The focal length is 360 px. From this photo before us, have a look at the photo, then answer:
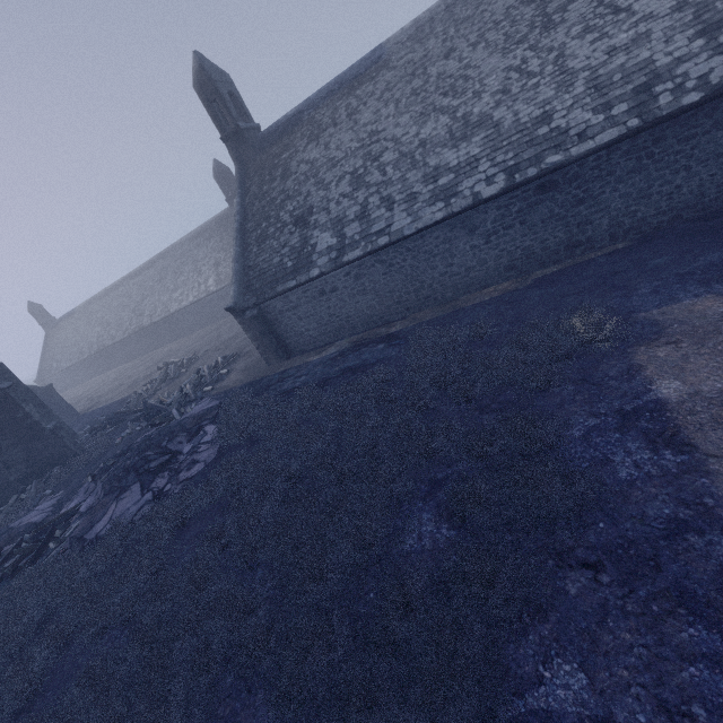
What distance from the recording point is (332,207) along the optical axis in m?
14.3

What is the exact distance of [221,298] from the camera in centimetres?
3638

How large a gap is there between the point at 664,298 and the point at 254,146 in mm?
17933

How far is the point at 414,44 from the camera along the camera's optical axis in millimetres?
14047

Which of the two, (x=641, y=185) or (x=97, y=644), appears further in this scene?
(x=641, y=185)

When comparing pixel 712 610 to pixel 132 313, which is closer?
pixel 712 610

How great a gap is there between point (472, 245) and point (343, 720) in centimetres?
1188

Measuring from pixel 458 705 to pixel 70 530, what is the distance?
44.3 ft

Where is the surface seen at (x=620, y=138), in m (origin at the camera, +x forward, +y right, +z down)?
(9.45, 6.78, -5.83)

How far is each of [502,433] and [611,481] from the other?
166cm

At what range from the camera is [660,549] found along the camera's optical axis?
165 inches

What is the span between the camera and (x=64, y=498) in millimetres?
14859

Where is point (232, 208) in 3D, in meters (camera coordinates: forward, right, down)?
(36.75, -13.15, -15.56)

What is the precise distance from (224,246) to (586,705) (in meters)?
39.7

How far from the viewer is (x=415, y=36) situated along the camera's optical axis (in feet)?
46.3

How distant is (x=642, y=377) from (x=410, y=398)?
4.61 meters

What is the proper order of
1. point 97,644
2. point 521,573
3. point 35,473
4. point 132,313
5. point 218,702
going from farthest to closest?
point 132,313 → point 35,473 → point 97,644 → point 218,702 → point 521,573

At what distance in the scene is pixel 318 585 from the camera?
18.0 feet

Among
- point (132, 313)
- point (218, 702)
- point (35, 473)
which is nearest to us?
point (218, 702)

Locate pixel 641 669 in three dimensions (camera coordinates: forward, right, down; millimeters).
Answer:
(3494, 2702, 2975)

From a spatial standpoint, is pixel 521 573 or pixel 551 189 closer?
pixel 521 573

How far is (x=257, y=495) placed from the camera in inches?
324

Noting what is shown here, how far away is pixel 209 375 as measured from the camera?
19703mm
